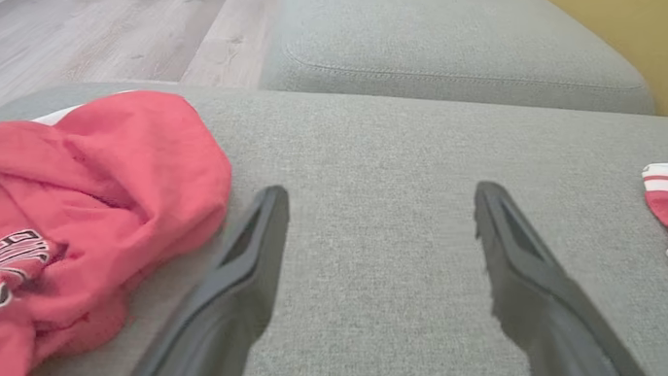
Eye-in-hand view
[request] What is the distance between the camera and pixel (99, 64)? I need it in centimetres.
[reply] 131.8 centimetres.
[request] What is the distance between the camera and pixel (181, 161)? I need it in centimetres.
[reply] 25.6 centimetres.
[request] What is the distance between the camera and pixel (580, 163)? I need it in centimetres.
[reply] 34.1 centimetres.
[request] What is the distance between the camera and pixel (228, 177)? I need it in centimetres.
[reply] 26.8 centimetres.
[request] What is the distance between the camera and pixel (417, 68)? I need it in centimetres.
[reply] 59.1 centimetres.
[request] What is the distance between the camera and pixel (535, 165)? I need it in centimetres.
[reply] 33.5 centimetres.
